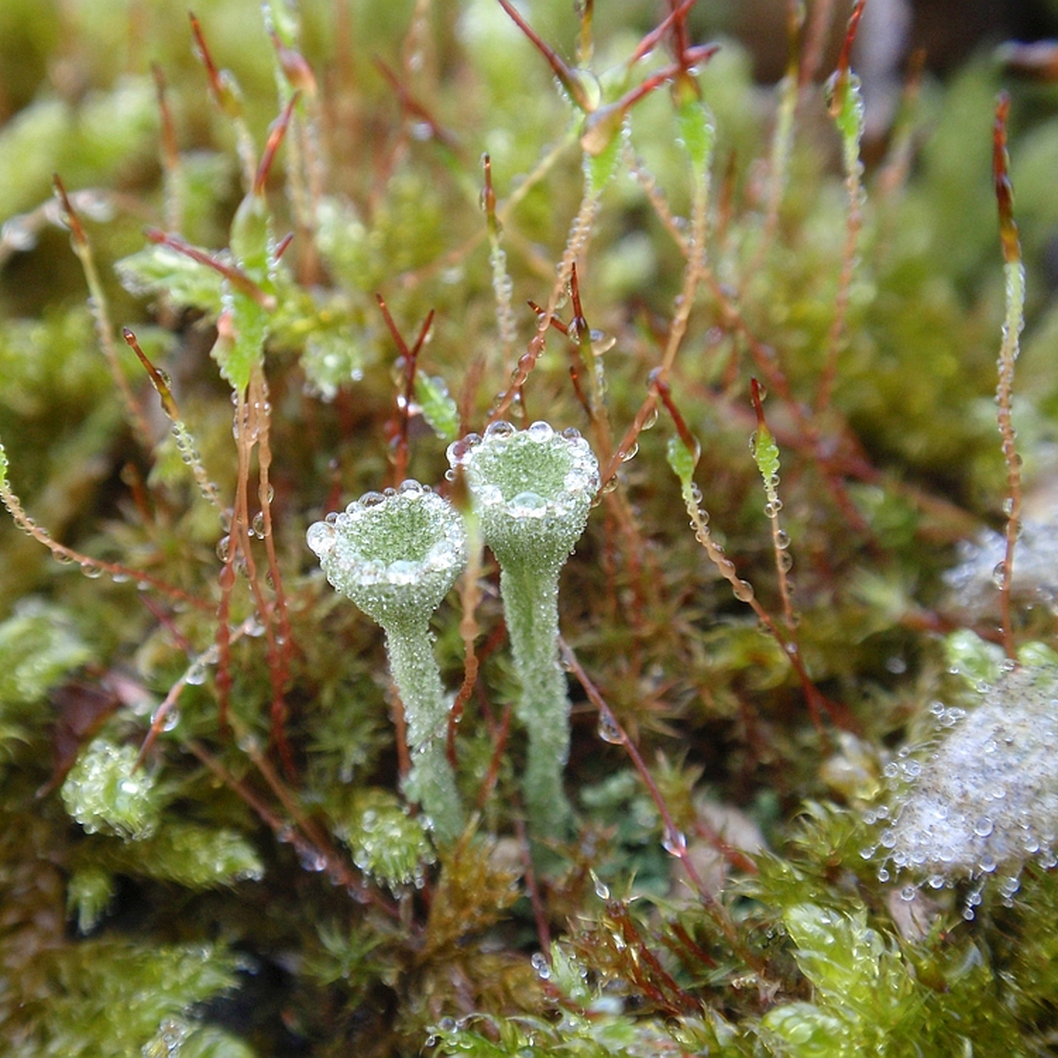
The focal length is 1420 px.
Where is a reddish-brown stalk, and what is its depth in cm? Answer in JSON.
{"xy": [1007, 354], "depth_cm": 4.8}
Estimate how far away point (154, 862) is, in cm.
5.1
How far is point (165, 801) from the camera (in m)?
0.052
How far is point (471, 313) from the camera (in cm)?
6.3
